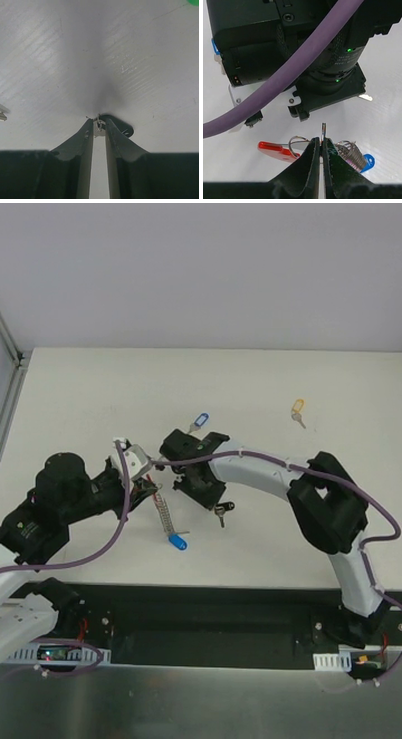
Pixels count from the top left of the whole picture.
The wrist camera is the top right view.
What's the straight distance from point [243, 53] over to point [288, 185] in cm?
11.6
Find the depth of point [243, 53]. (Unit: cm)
16.6
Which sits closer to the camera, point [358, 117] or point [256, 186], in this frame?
point [256, 186]
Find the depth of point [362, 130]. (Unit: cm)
34.9
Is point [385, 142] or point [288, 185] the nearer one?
point [288, 185]
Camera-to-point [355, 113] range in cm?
36.2
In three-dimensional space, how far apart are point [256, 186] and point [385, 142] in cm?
33.6
